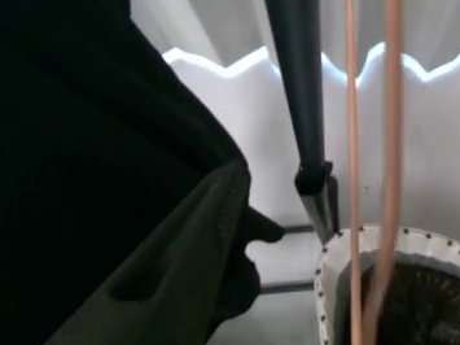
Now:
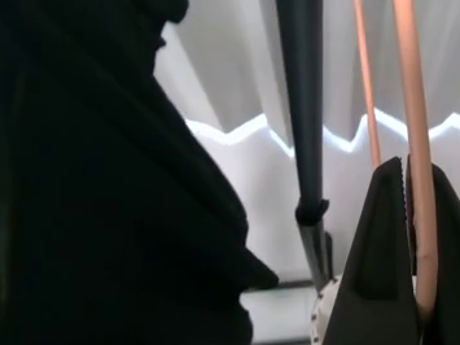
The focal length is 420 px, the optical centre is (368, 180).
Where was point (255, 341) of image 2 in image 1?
[263, 285]
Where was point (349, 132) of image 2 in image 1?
[355, 69]
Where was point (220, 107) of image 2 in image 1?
[218, 38]
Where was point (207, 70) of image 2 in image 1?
[201, 0]
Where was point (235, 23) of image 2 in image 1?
out of view
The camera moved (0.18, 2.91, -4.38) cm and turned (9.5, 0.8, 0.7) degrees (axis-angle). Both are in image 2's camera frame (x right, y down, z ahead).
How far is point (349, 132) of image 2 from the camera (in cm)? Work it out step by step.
Match in image 1: (355, 69)
Lens distortion: small
Without the rotation = (355, 69) rotated by (-9.5, -0.8, -0.7) degrees = (349, 141)
Parallax in y = 141 − 132 = 9 px, too small to triangulate
Depth by eye ≈ 124.1 cm
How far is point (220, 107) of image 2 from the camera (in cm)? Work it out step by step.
Match in image 1: (218, 38)
Lens distortion: small
Without the rotation = (218, 38) rotated by (-9.5, -0.8, -0.7) degrees = (216, 113)
Parallax in y = 113 − 107 = 6 px, too small to triangulate
Depth by eye ≈ 113.8 cm
